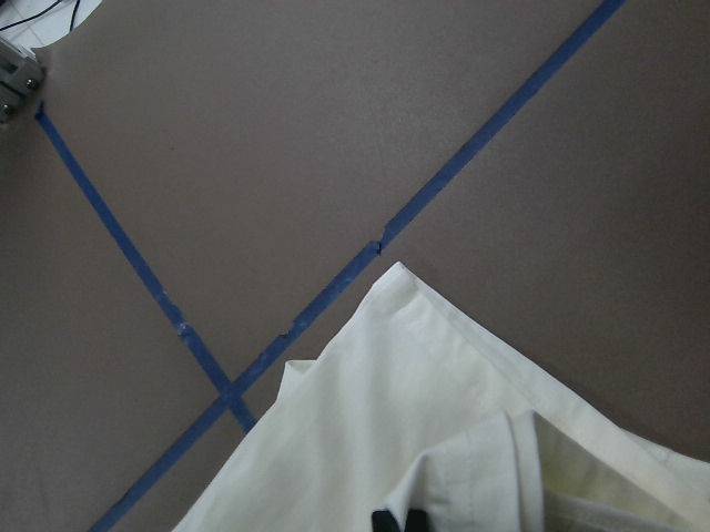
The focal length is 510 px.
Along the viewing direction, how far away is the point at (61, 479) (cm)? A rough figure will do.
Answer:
Approx. 34 centimetres
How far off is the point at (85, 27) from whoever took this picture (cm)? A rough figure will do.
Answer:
Approx. 49 centimetres
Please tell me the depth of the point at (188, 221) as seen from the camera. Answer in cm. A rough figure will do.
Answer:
Approx. 37 centimetres
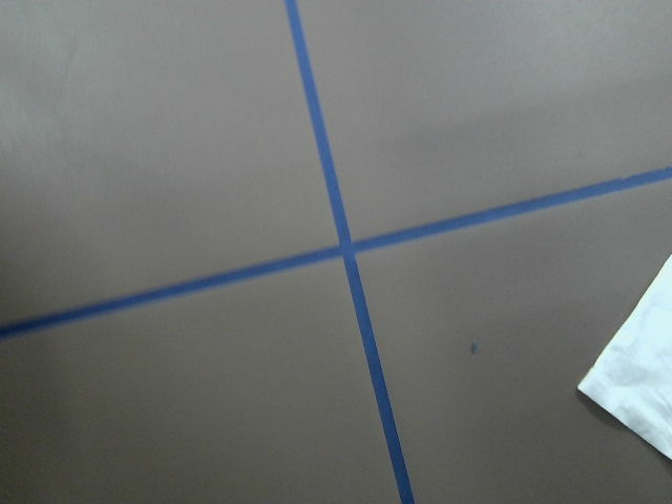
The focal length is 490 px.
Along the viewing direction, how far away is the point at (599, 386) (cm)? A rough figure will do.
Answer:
Approx. 38 centimetres
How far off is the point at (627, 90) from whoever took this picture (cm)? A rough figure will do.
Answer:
Approx. 41 centimetres
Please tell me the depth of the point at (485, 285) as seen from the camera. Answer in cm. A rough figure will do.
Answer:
Approx. 39 centimetres
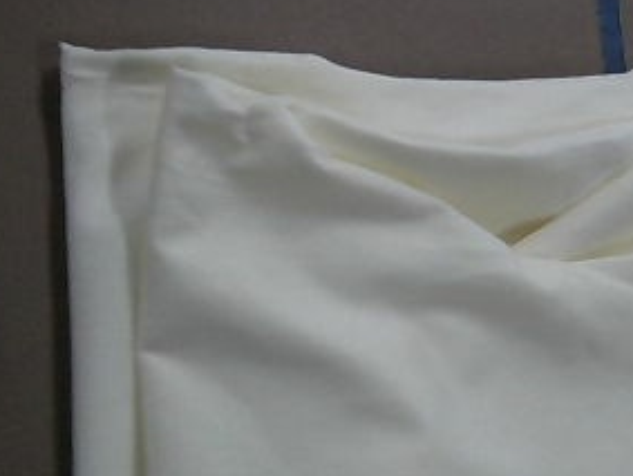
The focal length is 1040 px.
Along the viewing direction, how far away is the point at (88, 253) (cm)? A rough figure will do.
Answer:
Approx. 30 centimetres
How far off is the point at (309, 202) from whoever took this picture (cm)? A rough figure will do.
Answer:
Approx. 31 centimetres
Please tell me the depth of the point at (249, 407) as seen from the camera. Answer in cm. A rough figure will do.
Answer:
Approx. 30 centimetres
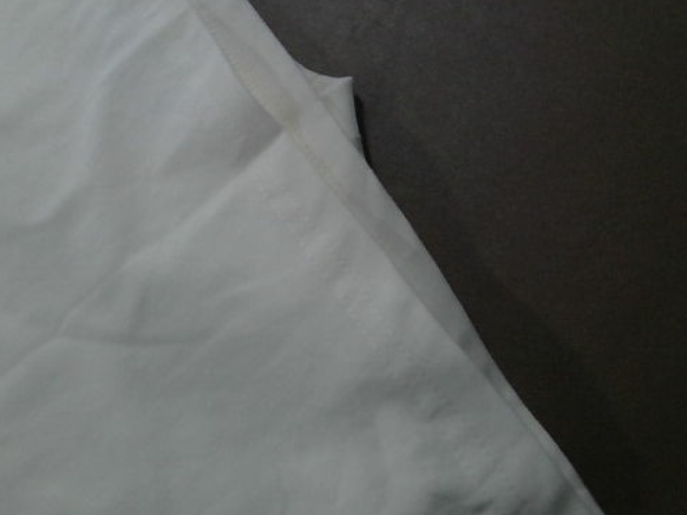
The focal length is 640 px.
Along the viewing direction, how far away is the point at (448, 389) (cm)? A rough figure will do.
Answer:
Approx. 19 centimetres
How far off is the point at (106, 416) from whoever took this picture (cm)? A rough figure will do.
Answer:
Approx. 22 centimetres
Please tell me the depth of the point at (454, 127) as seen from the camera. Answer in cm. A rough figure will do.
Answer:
Approx. 21 centimetres
